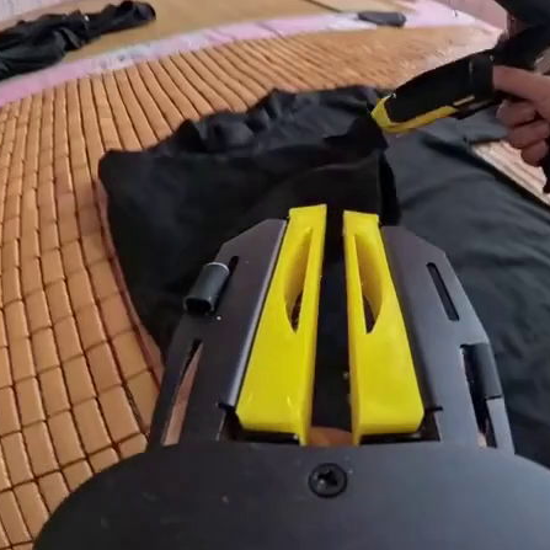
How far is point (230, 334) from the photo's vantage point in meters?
0.083

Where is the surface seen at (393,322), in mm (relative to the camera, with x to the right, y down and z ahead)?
(28, 12, 80)

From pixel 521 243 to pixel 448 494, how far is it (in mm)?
390

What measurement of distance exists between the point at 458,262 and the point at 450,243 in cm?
2.7

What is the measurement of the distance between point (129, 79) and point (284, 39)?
1.259 ft

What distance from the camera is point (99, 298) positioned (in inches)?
12.11

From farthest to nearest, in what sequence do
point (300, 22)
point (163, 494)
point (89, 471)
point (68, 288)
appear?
1. point (300, 22)
2. point (68, 288)
3. point (89, 471)
4. point (163, 494)

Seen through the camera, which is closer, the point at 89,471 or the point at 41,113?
the point at 89,471

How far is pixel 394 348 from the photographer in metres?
0.075

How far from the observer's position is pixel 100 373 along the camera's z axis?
0.268m

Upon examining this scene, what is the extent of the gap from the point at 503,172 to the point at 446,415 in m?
0.472

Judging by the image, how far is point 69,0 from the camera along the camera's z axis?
113.0 cm

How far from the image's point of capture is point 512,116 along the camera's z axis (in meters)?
0.196

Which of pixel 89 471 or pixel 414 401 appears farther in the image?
pixel 89 471

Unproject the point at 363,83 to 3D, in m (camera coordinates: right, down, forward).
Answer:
(0.159, -0.359, 0.567)

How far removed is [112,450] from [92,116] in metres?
0.489

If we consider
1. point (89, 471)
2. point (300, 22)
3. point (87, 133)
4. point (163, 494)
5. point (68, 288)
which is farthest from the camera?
point (300, 22)

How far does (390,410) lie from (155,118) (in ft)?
1.772

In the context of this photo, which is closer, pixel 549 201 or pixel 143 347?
pixel 143 347

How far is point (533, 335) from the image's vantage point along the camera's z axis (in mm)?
268

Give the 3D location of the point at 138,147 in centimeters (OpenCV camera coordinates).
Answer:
(-19.4, -16.6, 44.1)

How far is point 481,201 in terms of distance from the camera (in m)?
0.374

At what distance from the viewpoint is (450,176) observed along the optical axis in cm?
40.2
